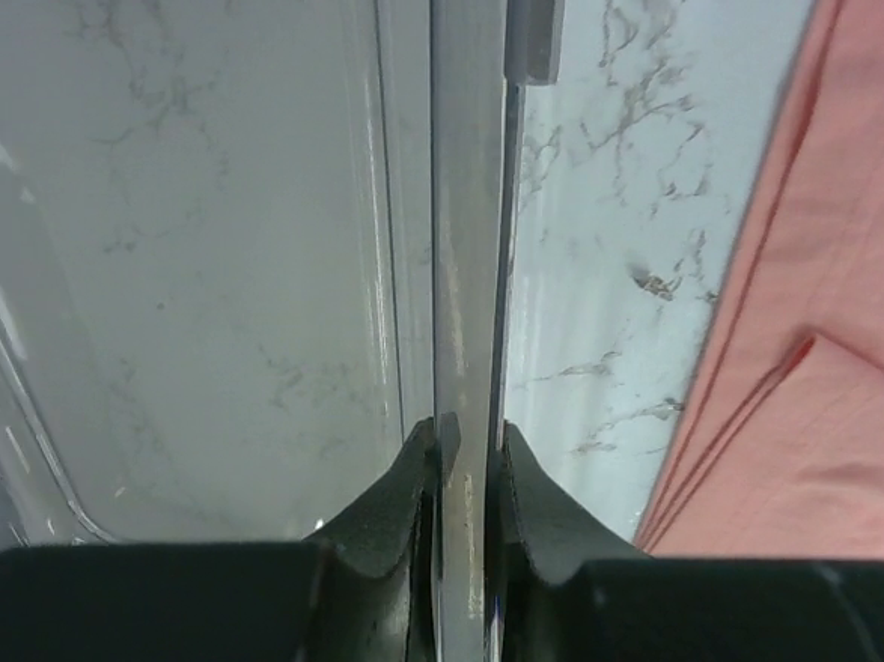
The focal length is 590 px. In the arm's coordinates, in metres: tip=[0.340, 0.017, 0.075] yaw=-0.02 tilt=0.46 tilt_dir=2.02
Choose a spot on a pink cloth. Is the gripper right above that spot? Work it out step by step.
Pink cloth: at (812, 447)
Where the gripper would land: (512, 336)
Gap right in the image ~ 0.104 m
Gap up in the image ~ -0.033 m
Image right, in the arm's axes = (cos(yaw), sin(yaw)) = (cos(-0.02), sin(-0.02)) = (1.000, -0.020)
Image up, in the arm's axes = (-sin(yaw), cos(yaw)) = (0.020, 1.000)
Move = gap right * image right + gap up * image up = 0.104 * (1.000, -0.020) + (-0.033) * (0.020, 1.000) = (0.103, -0.035) m
Goal = tip + move = (0.340, 0.017) + (0.103, -0.035) = (0.443, -0.018) m
Distance to move = sqrt(0.103**2 + (-0.035)**2) = 0.109 m
Lined up (within 0.02 m)? 0.109 >= 0.02, so no
